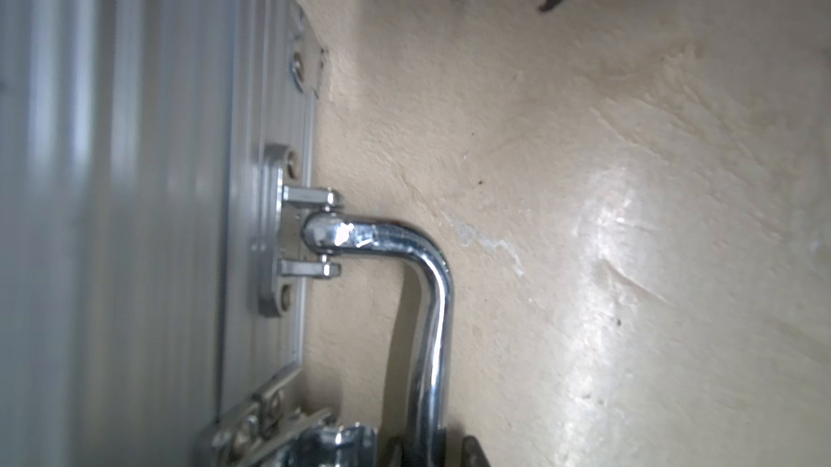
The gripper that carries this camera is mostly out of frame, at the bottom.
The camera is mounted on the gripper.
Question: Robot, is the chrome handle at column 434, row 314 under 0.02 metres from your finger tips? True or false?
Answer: False

